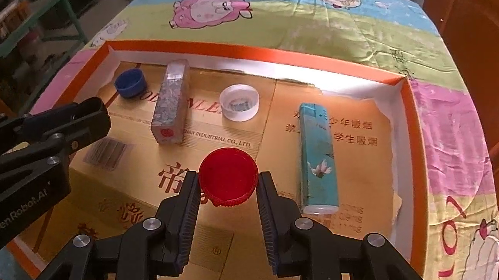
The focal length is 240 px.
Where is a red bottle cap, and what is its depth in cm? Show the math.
Position in the image: (227, 173)
Edges: (228, 147), (228, 205)
Apparent size = 205 - 147 = 58 px
Physical size ~ 3.0 cm
Distance from the camera = focal length * physical size / apparent size = 240 * 3.0 / 58 = 12.4 cm
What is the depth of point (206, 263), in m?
0.12
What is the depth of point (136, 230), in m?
0.07
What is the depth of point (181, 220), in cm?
7.7
